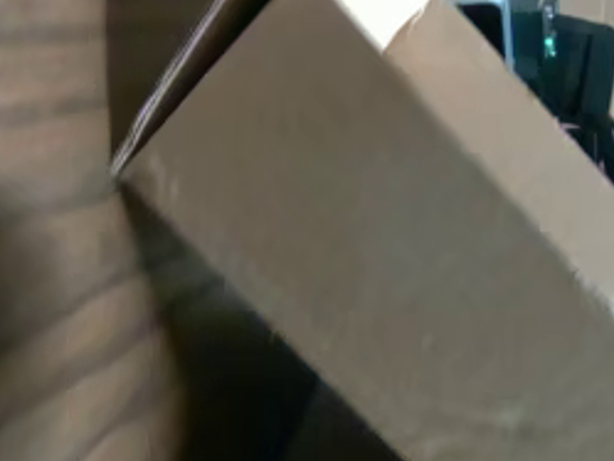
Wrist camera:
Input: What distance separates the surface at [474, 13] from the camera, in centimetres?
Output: Approximately 36.4 cm.
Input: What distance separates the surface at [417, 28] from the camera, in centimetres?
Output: Approximately 27.8 cm.
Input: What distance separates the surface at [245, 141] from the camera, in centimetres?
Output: Approximately 10.5 cm.
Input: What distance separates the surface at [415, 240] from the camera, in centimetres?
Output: Approximately 10.3 cm.
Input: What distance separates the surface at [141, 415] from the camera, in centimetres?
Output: Approximately 12.9 cm.
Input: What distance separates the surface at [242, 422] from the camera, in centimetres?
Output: Approximately 18.4 cm.
